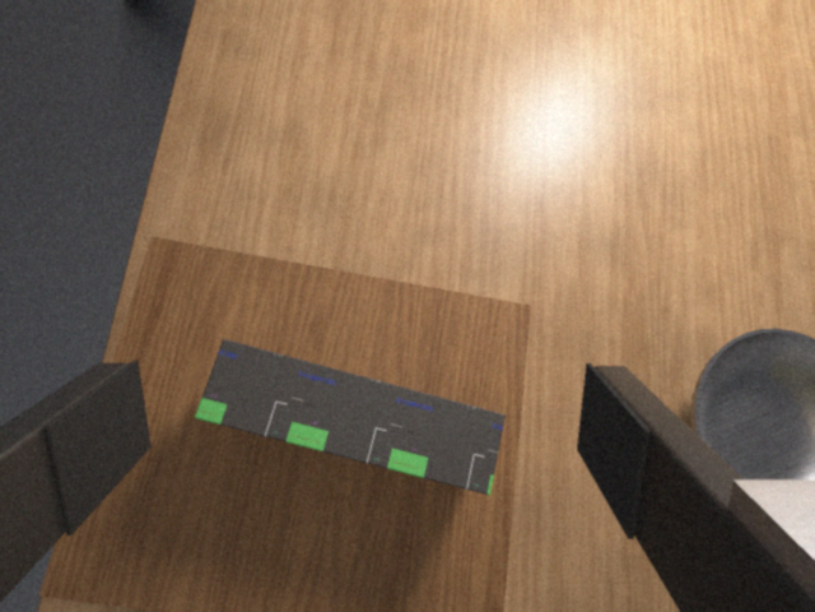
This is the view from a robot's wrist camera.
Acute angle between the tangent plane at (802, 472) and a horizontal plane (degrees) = 28
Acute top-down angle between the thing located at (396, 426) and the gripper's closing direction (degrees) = 14
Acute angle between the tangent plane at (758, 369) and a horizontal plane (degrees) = 33
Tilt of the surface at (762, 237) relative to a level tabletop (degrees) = 0
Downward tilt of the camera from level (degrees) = 74
